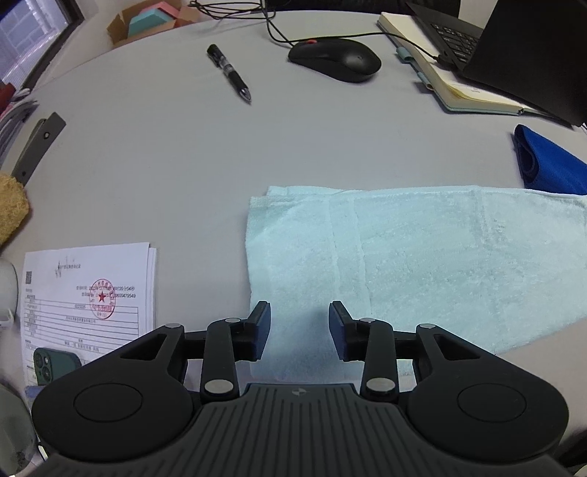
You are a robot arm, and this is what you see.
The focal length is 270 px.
[request] What is the true 3D distance from the pen located at [229, 72] to the grey desk located at [165, 165]? No need to be exact.
[reply] 13 cm
[request] closer to camera: the pen located at [229, 72] or the spot at pixel [251, 406]?
[reply] the spot at pixel [251, 406]
[request] Between the spot at pixel [198, 301] and the spot at pixel [251, 406], what's the distance? No need to be exact.
[reply] 16 cm
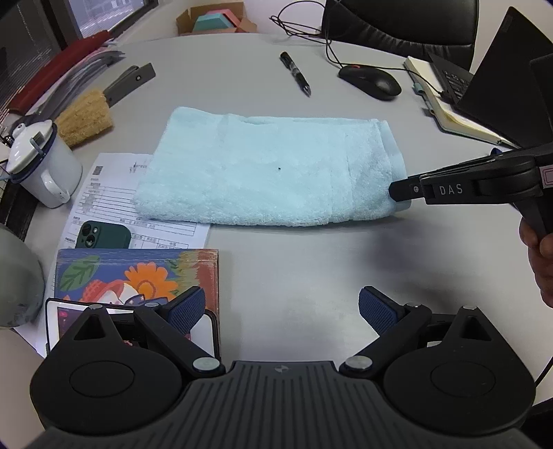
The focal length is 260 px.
[request] What is the true 3D distance from the printed sheet located at [114, 193] to the green phone located at [103, 235]? No need to be exact.
[reply] 6 cm
[request] Between the flowered book located at [138, 273] and the spot at pixel [294, 318], what's the distance? No need to be exact.
[reply] 16 cm
